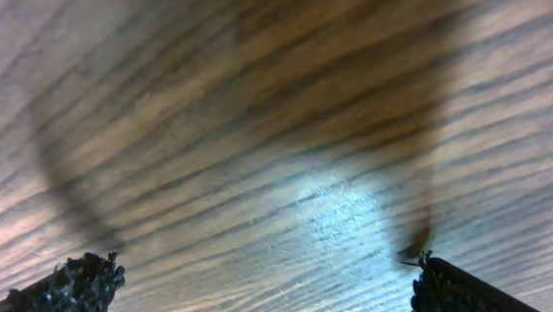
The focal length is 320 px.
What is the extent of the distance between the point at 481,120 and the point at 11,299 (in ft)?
0.367

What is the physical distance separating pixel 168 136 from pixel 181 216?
2.8 centimetres

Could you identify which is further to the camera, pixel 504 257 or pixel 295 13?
pixel 504 257

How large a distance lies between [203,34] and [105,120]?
0.035 m

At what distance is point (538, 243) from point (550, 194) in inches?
0.77

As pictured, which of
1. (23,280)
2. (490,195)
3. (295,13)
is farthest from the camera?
(23,280)

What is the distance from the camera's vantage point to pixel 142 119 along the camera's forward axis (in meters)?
0.081

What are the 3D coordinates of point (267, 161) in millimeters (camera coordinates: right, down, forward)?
(-2, 2, 86)

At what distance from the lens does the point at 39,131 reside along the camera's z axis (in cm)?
8.3

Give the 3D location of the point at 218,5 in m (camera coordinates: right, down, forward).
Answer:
(-0.012, -0.032, 0.067)

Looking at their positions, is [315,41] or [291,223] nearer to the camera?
[315,41]

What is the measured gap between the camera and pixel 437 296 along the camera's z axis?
88 mm

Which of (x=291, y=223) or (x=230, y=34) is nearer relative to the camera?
(x=230, y=34)

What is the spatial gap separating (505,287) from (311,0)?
11.3 centimetres

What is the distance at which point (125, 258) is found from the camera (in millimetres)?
108

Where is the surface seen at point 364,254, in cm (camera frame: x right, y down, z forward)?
(2.8, 3.2, 10.3)

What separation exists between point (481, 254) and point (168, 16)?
0.370 ft

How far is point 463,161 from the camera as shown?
0.278 feet

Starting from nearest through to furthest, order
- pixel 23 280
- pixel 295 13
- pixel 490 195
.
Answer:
pixel 295 13 < pixel 490 195 < pixel 23 280

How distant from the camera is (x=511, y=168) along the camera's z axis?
8.5 cm

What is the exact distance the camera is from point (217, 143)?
0.084m

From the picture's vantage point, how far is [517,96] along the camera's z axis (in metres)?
0.075

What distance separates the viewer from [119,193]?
93 mm
